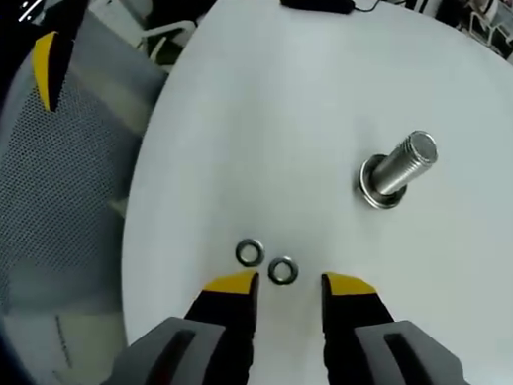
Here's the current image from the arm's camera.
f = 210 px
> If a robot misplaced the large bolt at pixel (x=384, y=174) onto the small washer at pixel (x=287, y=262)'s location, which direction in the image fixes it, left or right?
Right
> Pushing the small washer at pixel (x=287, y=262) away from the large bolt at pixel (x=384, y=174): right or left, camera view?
Left
